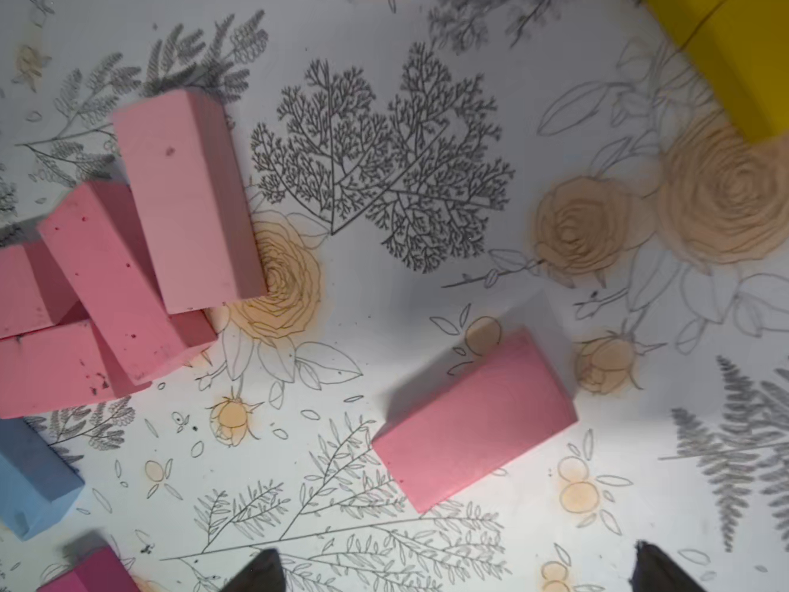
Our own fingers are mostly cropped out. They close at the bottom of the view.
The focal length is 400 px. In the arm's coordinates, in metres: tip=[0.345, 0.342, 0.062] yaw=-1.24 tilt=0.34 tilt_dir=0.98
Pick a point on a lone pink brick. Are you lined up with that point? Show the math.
Lone pink brick: at (475, 421)
Where the gripper would land: (479, 490)
Error right in the image ≈ -0.001 m
Error up in the image ≈ 0.022 m
Image right, in the arm's axes = (cos(yaw), sin(yaw)) = (cos(-1.24), sin(-1.24)) = (0.325, -0.946)
Image up, in the arm's axes = (-sin(yaw), cos(yaw)) = (0.946, 0.325)
Move = error right × image right + error up × image up = -0.001 × (0.325, -0.946) + 0.022 × (0.946, 0.325) = (0.020, 0.008) m
Target = tip + move = (0.345, 0.342) + (0.020, 0.008) = (0.365, 0.350) m
Length of the move = √(0.020² + 0.008²) = 0.022 m
Lined up (within 0.02 m)? 0.022 ≥ 0.02, so no
